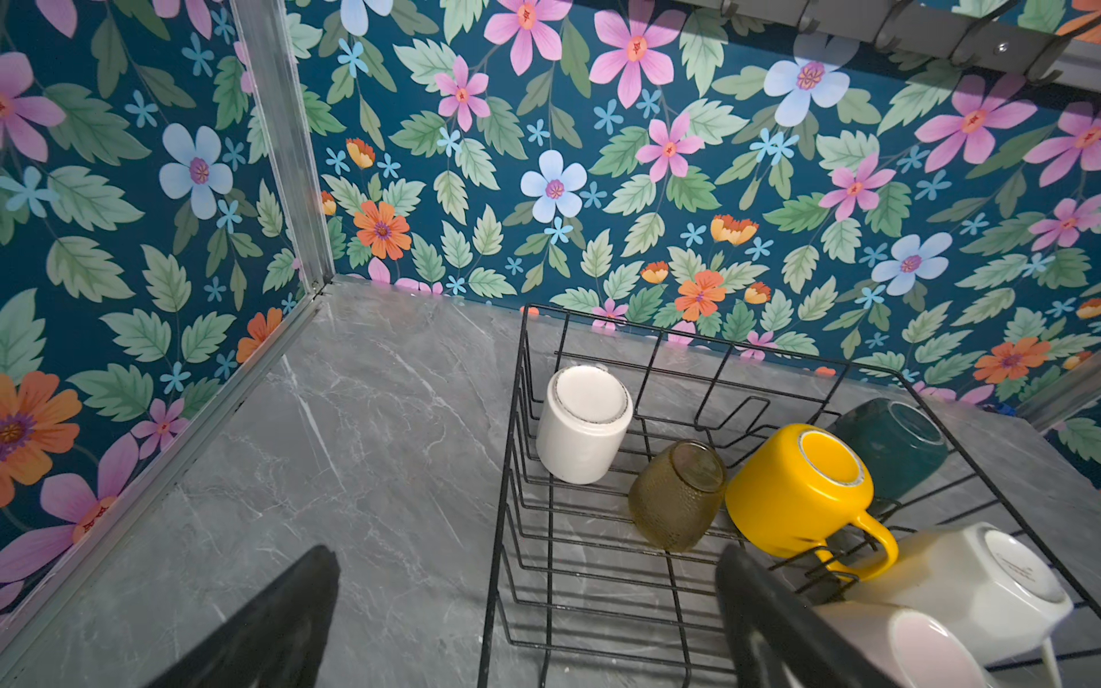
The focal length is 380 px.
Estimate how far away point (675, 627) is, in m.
0.327
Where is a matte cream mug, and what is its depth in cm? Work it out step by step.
Position in the image: (590, 405)
Endpoints: (541, 415), (625, 433)
Apparent size = sqrt((625 - 541)**2 + (433 - 415)**2) = 86 px
True size ~ 7.8 cm
Distance from the camera = focal length * true size / apparent size = 380 * 7.8 / 86 = 34.5 cm
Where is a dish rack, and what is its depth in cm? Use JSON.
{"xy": [594, 600], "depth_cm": 33.2}
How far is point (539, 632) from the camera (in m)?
0.309
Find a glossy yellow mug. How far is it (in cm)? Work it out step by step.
Position in the image: (800, 491)
Endpoints: (776, 555), (865, 466)
Apparent size = sqrt((865 - 776)**2 + (555 - 466)**2) = 126 px
True size ~ 10.6 cm
Distance from the camera = focal length * true size / apparent size = 380 * 10.6 / 126 = 32.0 cm
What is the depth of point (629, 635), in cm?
31.9
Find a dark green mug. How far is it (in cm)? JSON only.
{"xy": [892, 436], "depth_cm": 34.6}
